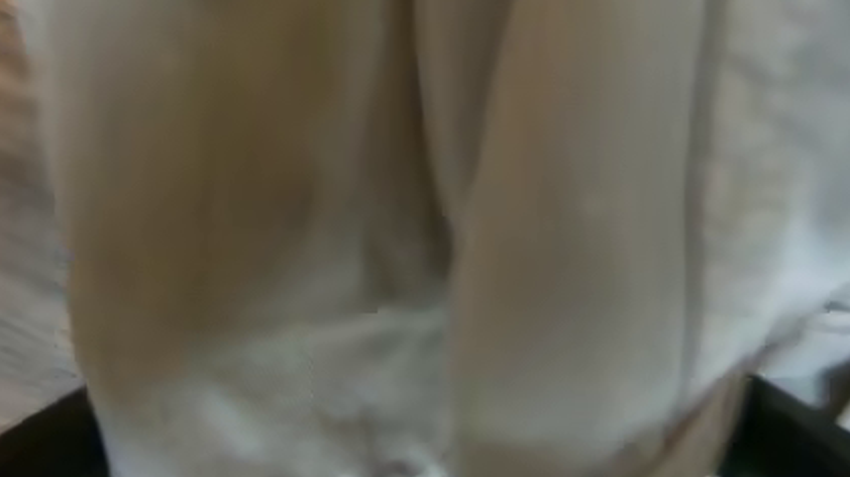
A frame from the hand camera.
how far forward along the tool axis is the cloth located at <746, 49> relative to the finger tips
Close to 0.8 in.

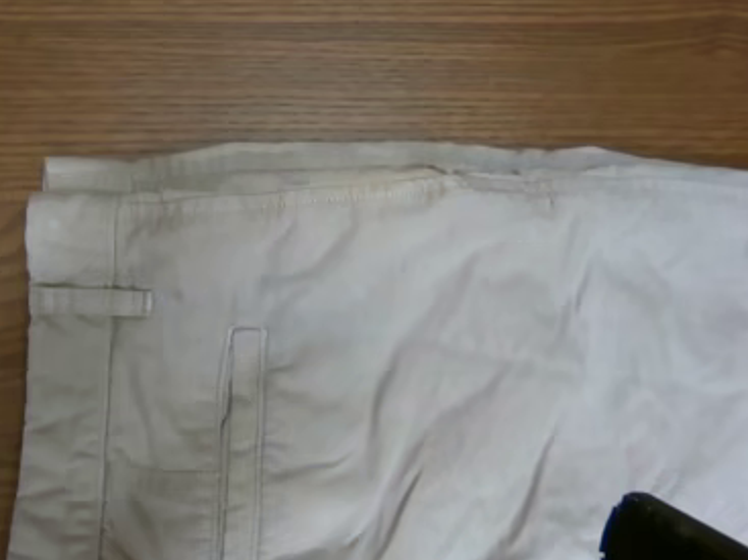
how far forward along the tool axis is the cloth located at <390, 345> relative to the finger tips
Close to 8.8 in.

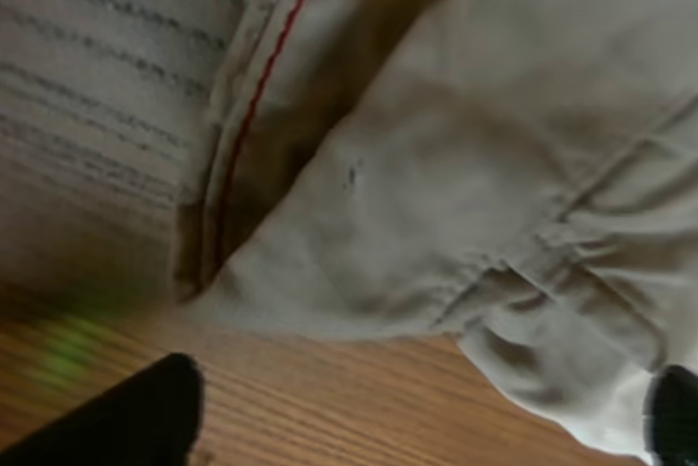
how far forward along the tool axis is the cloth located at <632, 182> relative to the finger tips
Close to 0.3 in.

